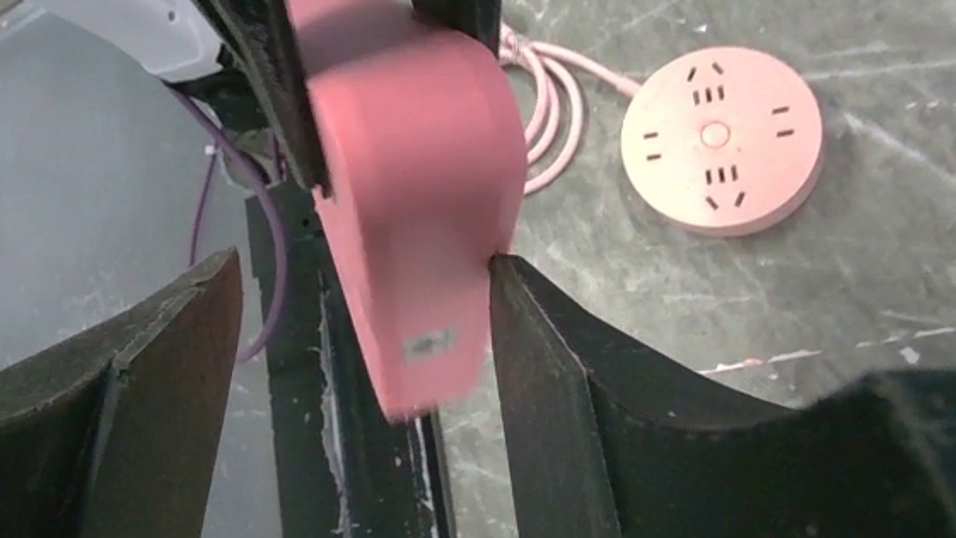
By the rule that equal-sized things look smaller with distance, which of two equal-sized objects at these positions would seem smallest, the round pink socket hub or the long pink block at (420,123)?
the round pink socket hub
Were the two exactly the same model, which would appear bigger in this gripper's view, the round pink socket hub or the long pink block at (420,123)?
the long pink block
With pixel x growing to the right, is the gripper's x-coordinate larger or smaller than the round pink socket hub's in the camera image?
smaller
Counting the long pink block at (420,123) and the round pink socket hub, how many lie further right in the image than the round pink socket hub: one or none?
none
